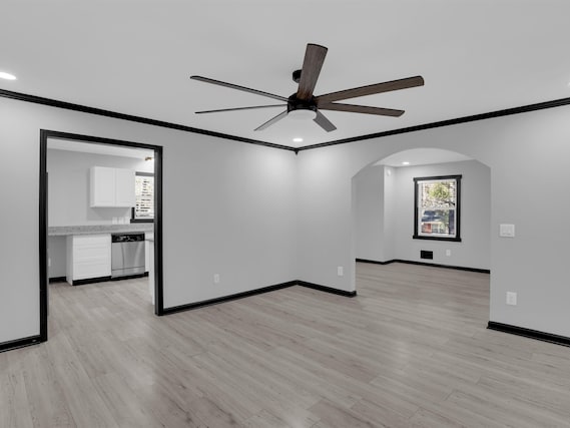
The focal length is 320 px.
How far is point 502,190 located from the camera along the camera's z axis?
12.0 feet

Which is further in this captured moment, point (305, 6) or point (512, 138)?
point (512, 138)

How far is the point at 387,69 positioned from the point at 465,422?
101 inches

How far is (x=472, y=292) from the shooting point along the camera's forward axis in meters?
5.31

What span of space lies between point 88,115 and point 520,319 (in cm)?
524

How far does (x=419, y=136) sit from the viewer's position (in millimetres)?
4253

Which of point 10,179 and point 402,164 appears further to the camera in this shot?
point 402,164

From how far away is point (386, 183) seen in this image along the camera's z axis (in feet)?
26.2

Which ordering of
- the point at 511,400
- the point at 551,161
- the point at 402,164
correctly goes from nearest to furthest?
the point at 511,400 → the point at 551,161 → the point at 402,164

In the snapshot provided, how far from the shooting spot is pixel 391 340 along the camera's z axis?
336 centimetres

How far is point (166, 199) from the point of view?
4080 millimetres

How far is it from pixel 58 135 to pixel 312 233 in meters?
3.78

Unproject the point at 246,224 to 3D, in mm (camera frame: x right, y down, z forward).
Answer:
(-603, 158, 5019)

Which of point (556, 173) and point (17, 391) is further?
point (556, 173)

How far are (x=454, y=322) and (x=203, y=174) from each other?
3.75 meters

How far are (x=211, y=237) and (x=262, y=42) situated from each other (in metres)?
2.99

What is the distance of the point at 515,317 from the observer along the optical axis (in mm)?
3565

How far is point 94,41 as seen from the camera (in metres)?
2.10

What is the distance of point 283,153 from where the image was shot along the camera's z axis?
5.55m

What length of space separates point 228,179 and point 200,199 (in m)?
0.56

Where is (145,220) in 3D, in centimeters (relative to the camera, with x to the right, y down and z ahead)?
(-309, 13, 703)

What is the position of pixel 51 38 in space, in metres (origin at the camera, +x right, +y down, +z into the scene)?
(-1.53, -1.15, 2.07)

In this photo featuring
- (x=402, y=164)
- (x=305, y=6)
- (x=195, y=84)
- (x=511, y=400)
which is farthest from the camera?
(x=402, y=164)
